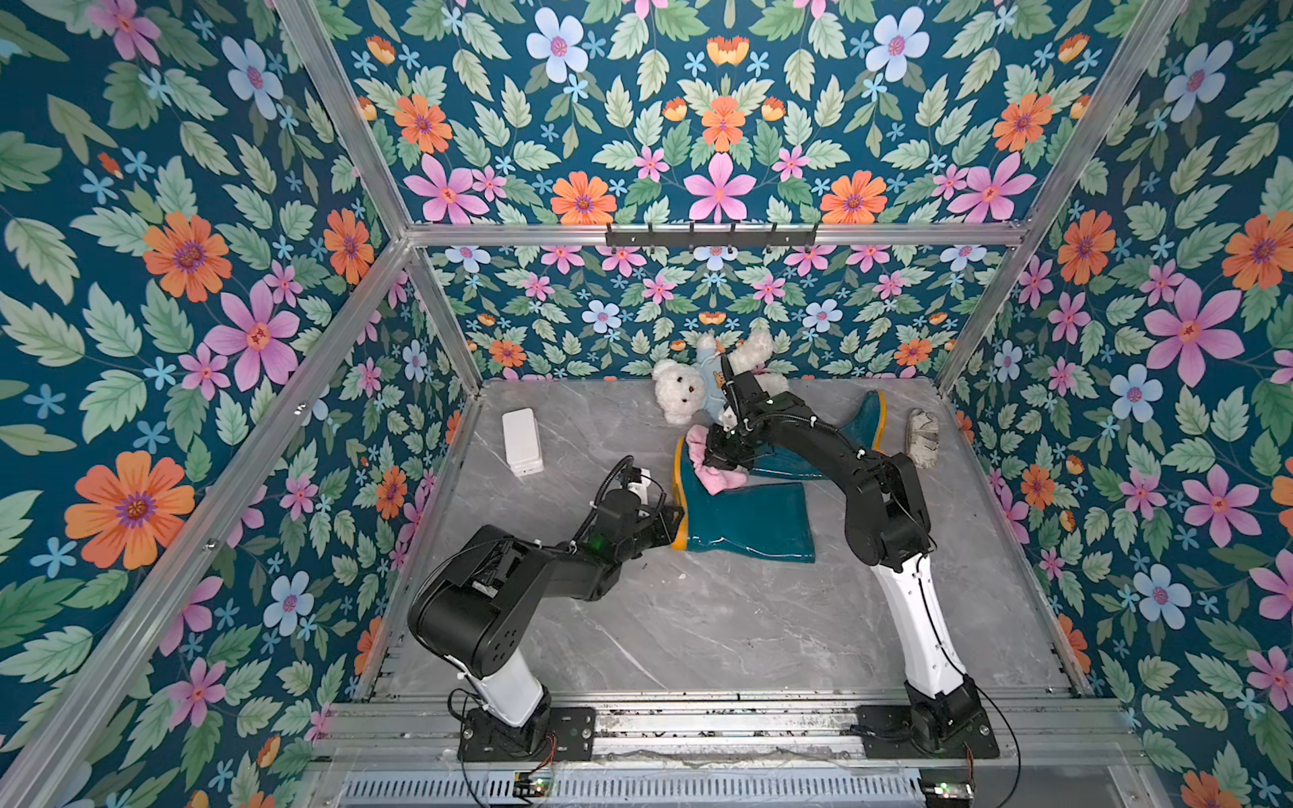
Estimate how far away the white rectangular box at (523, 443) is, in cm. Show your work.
Edge pixels: (518, 409), (528, 477)
True span ≈ 15.7 cm
Span in the image = sqrt((528 - 518)^2 + (477 - 409)^2) = 69 px
Focal length ≈ 490 px
Distance = focal length * true span / span in the image = 490 * 15.7 / 69 = 111.5 cm
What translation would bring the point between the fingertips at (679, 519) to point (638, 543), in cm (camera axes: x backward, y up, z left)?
13.1, -1.5, 6.6
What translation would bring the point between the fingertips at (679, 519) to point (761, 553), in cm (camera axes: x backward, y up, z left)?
2.0, -5.9, -15.2
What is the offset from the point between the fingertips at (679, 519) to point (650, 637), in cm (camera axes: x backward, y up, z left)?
9.2, -18.7, 4.9
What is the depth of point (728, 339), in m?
1.16
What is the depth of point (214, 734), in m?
0.60
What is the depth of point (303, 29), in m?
0.69
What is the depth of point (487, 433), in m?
1.13
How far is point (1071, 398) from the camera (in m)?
0.88
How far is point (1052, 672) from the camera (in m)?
0.81
